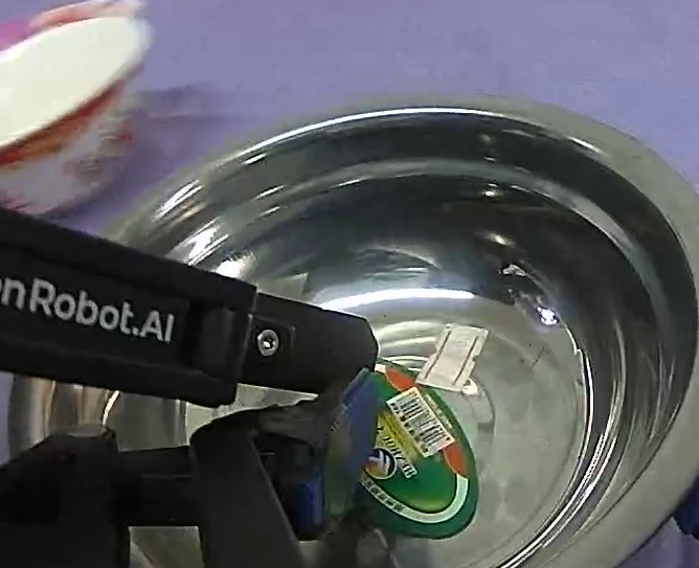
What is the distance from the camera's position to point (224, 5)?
1.468 feet

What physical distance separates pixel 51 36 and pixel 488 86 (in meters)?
0.201

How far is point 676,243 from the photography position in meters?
0.121

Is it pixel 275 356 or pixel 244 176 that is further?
pixel 244 176

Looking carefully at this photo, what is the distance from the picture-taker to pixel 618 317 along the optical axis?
0.444 ft

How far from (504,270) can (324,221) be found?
0.041m

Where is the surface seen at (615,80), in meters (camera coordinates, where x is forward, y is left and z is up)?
(0.280, -0.101, 0.078)

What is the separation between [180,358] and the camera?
9.3 cm

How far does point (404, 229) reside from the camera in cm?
16.7

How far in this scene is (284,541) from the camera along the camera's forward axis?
0.073m

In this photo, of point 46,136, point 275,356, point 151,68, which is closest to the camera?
point 275,356

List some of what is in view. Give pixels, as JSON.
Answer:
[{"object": "green sticker", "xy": [421, 452]}]

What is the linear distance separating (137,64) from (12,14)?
385 mm

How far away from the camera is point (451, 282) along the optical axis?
0.535 feet

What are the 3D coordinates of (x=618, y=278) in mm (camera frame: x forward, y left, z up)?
(136, -49, 1)

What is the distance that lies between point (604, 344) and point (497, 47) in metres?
0.219

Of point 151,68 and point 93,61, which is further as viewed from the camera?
point 151,68

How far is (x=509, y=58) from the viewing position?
31.2cm
